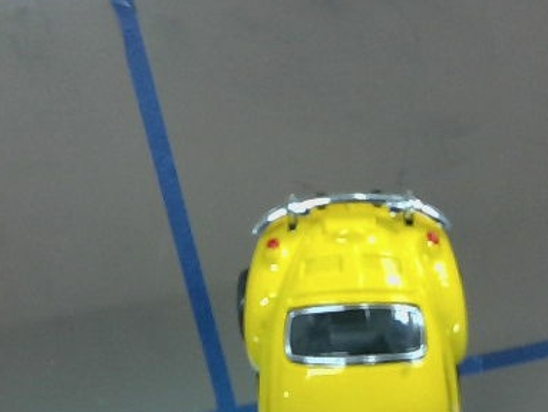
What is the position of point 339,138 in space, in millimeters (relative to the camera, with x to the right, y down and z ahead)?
(32, -33, 327)

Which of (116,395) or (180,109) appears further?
(116,395)

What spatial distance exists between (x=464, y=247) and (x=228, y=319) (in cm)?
12.7

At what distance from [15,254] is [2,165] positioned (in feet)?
0.149

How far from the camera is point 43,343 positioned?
1.157 feet

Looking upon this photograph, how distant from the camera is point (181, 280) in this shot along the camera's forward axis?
0.343 meters

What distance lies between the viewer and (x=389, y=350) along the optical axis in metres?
0.123

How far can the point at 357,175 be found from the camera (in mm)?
330

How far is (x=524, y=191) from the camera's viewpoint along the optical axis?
1.074ft

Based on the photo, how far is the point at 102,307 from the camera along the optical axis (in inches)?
13.69

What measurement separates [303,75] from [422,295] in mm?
212

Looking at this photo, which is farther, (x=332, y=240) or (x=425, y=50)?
(x=425, y=50)

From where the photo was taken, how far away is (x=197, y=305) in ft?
1.133

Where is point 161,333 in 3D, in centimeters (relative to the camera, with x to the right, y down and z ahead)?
(-5.8, 6.6, 34.9)

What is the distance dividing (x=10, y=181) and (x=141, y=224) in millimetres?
67

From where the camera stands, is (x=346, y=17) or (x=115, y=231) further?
(x=115, y=231)

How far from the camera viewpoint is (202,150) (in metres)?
0.331

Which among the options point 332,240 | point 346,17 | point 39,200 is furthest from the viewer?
point 39,200

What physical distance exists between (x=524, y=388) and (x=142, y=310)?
0.205 metres

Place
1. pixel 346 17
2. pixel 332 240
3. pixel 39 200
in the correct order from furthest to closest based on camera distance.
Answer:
pixel 39 200
pixel 346 17
pixel 332 240

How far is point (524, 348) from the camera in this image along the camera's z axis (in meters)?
0.341

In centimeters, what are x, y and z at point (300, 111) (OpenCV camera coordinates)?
(1.3, -4.7, 32.6)

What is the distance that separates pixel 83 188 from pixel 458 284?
0.797ft
